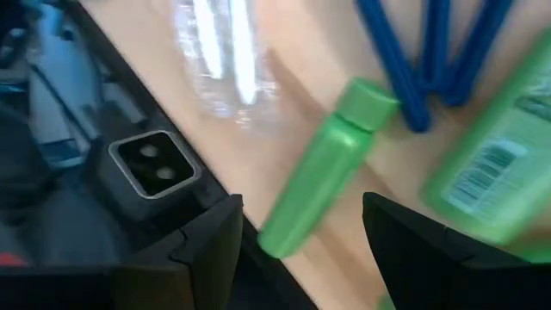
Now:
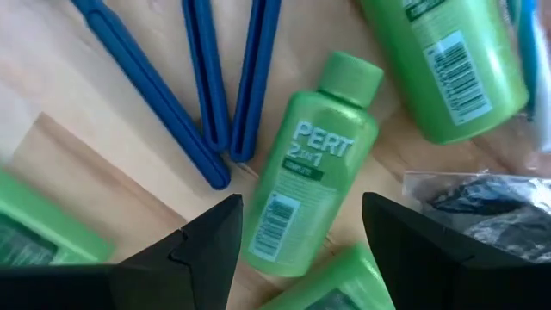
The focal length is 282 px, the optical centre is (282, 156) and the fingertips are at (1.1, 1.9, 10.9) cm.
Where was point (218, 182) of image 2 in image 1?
[417, 126]
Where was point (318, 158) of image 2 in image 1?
out of view
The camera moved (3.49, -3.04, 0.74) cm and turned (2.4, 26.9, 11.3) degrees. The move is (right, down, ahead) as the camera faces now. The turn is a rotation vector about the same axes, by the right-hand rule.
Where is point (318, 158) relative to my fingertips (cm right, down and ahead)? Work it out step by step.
Same point in image 1: out of view, so can't triangulate
Estimated depth: about 9.1 cm
Right of the camera = (x - centre x) * depth / focal length = (318 - 282) * 9.1 / 282 = 1.2 cm
Down from the camera = (y - centre y) * depth / focal length = (158 - 156) * 9.1 / 282 = 0.1 cm
Offset = (right, down, depth) - fingertips = (1.2, 0.1, 9.1) - (1.1, 1.9, 10.9) = (0.1, -1.8, -1.8) cm
Between the fingers? no
